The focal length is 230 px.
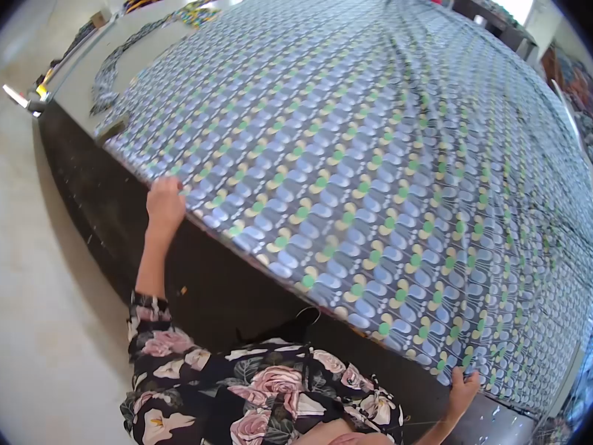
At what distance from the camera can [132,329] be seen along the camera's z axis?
0.267 metres

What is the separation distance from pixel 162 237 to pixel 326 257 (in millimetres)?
292

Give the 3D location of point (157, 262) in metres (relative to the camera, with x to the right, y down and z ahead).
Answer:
(-0.234, 0.066, 0.328)

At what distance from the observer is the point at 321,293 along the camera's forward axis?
0.368 metres

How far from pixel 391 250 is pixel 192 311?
1.341 metres

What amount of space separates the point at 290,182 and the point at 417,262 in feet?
0.956

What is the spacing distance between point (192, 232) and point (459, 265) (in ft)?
4.157

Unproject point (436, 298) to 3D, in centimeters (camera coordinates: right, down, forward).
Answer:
(27.2, 14.3, 36.2)

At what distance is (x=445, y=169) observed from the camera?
425mm

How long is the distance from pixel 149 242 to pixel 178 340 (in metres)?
0.172

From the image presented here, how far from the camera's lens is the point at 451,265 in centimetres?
37.4

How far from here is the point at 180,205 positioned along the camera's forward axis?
1.233 ft

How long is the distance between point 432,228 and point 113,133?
0.955 metres

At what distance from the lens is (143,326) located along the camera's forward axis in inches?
10.74

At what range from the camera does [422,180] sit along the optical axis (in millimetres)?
432

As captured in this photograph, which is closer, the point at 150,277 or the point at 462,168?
the point at 150,277

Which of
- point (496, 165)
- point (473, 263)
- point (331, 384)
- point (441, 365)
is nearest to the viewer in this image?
point (331, 384)

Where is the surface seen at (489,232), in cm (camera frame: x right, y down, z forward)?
(43.1, 1.6, 37.2)

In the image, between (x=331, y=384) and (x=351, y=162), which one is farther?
(x=351, y=162)

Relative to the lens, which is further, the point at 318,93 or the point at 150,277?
the point at 318,93

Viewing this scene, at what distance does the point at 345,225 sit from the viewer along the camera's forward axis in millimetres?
417

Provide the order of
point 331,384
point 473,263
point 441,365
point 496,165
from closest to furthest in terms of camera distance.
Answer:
point 331,384 < point 441,365 < point 473,263 < point 496,165

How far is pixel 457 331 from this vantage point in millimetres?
335
